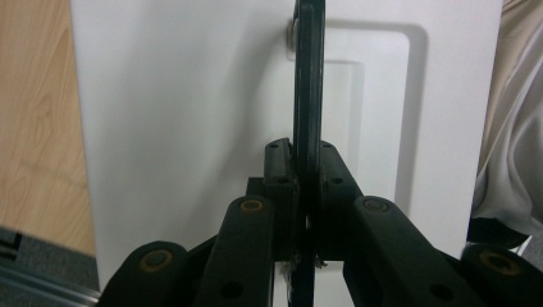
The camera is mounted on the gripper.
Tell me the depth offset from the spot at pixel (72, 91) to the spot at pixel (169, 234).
approx. -10.8 centimetres
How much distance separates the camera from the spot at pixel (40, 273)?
approx. 102.9 centimetres
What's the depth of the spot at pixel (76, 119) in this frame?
approx. 30.5 centimetres
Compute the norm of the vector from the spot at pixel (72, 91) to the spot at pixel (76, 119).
approx. 3.1 centimetres
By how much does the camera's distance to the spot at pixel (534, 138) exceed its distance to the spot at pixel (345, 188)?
approx. 25.3 centimetres
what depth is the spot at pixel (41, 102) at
approx. 30.2 centimetres
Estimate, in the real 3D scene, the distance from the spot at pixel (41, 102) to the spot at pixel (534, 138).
approx. 57.0 centimetres
